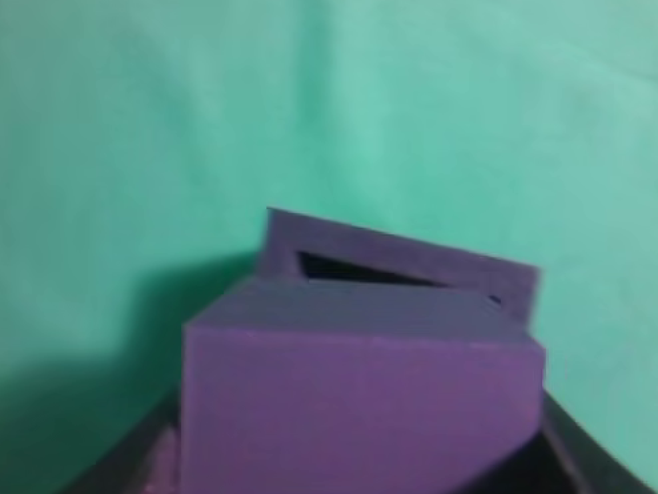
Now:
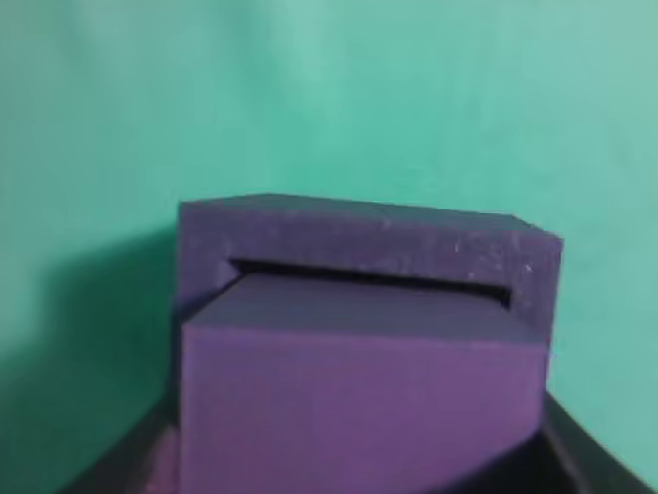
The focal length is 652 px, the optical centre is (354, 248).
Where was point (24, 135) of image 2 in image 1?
[132, 228]
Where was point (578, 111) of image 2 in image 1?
[579, 238]
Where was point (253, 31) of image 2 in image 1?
[322, 159]
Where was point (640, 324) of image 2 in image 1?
[630, 419]
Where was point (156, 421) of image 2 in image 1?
on the gripper
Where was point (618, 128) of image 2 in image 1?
[611, 254]
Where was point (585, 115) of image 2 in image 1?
[584, 241]
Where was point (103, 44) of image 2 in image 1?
[203, 163]
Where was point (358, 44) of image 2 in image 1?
[404, 174]
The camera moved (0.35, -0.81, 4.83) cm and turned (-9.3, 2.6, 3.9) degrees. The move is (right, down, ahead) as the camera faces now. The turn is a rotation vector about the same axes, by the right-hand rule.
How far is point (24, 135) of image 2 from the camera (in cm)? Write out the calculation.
Match in image 1: (132, 228)
Lens distortion: small
Corrected for the turn = (132, 228) rotated by (9.3, -2.6, -3.9) degrees = (90, 136)
Parallax in x = 90 − 24 = 66 px
Pixels from centre = 90 − 354 = -264 px
Depth = (focal length × move right − pixels from centre × move ahead) / parallax = (652 × 0.35 − (-264) × 4.83) / 66 = (228.2 − (-1275.12)) / 66 = 1503.32 / 66 = 22.8 cm
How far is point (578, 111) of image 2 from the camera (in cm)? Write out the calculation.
Match in image 1: (579, 238)
Lens distortion: small
Corrected for the turn = (579, 238) rotated by (9.3, -2.6, -3.9) degrees = (545, 117)
Parallax in x = 545 − 578 = -33 px
Pixels from centre = 545 − 354 = 191 px
Depth = (focal length × move right − pixels from centre × move ahead) / parallax = (652 × 0.35 − 191 × 4.83) / (-33) = (228.2 − 922.53) / (-33) = -694.33 / (-33) = 21.0 cm
